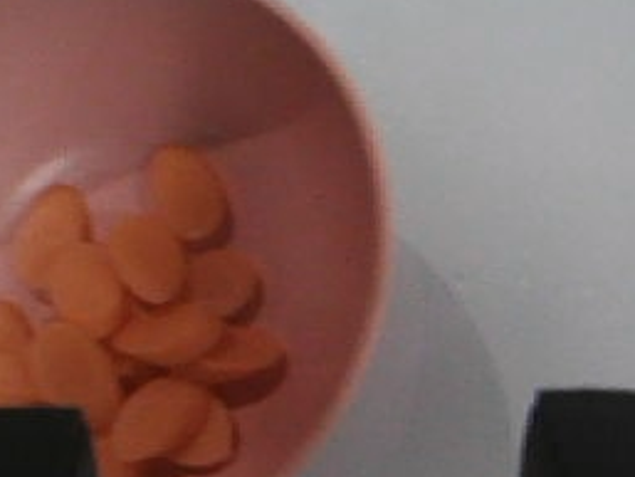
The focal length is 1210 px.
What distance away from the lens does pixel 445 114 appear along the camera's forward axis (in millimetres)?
308

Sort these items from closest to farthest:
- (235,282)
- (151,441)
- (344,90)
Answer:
(344,90), (151,441), (235,282)

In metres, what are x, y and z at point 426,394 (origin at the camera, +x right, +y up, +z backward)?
(0.026, -0.036, -0.291)

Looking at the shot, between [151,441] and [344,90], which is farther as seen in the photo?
[151,441]

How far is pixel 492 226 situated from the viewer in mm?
298

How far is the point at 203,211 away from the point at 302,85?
0.052m

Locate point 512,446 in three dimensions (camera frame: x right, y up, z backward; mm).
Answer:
(45, -47, -286)

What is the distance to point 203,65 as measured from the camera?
277 mm

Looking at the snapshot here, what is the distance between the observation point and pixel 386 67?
1.028 feet

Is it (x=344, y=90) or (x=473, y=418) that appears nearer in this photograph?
(x=344, y=90)

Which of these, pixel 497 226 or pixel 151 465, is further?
pixel 497 226

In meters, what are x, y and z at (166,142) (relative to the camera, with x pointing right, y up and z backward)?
(-0.037, 0.024, -0.300)

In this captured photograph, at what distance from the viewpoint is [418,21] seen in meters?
0.316

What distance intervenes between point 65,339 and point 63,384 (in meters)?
0.010

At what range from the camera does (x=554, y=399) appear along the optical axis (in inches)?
4.22

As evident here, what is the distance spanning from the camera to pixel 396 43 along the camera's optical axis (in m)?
0.315

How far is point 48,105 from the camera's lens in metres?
0.291

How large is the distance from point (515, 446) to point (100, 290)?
104 mm

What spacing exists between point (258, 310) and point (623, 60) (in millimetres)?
110

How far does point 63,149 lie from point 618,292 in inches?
5.48

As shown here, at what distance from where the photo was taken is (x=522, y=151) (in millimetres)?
302

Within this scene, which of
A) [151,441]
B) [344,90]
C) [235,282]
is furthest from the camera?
[235,282]

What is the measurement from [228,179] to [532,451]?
19.5 cm
